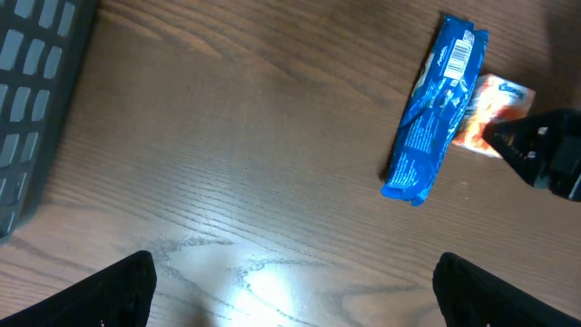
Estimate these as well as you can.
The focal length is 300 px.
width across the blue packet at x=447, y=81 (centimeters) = 5.6
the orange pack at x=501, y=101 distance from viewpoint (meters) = 0.292
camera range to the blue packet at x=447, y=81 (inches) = 11.4
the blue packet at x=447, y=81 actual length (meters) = 0.188
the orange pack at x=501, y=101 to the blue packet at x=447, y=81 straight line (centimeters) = 5.9
